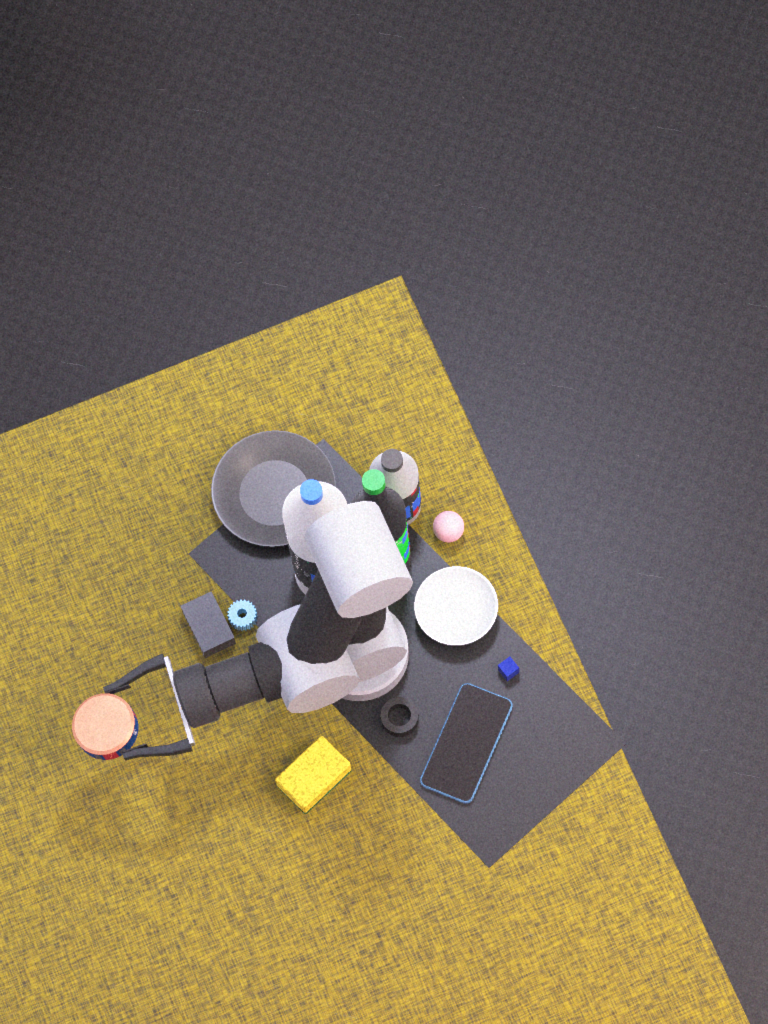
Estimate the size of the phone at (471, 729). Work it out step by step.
Real size: about 15.9 cm
Endpoints: (443, 795), (488, 691)
Size in the image = sqrt((488 - 443)^2 + (795 - 691)^2) = 113 px
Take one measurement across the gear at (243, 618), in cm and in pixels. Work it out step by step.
Real size: about 4.1 cm
Endpoints: (243, 601), (243, 630)
Size in the image = 630 - 601 = 29 px
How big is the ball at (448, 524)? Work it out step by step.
Real size: about 4.2 cm
Endpoints: (448, 511), (448, 541)
Size in the image = 541 - 511 = 30 px
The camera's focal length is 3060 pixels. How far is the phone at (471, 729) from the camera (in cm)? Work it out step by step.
Depth = focal length * real size / size in the image = 3060 * 15.9 / 113 = 430.6 cm
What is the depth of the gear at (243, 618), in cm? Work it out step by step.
Depth = focal length * real size / size in the image = 3060 * 4.1 / 29 = 432.6 cm
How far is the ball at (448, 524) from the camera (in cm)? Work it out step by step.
Depth = focal length * real size / size in the image = 3060 * 4.2 / 30 = 428.4 cm
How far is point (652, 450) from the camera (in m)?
5.03
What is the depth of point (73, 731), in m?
4.09
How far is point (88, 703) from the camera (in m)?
4.10
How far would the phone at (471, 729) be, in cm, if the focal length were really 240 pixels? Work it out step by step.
Depth = focal length * real size / size in the image = 240 * 15.9 / 113 = 33.8 cm
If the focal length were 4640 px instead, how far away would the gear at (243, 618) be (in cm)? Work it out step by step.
Depth = focal length * real size / size in the image = 4640 * 4.1 / 29 = 656.0 cm
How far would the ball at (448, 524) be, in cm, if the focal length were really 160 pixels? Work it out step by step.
Depth = focal length * real size / size in the image = 160 * 4.2 / 30 = 22.4 cm
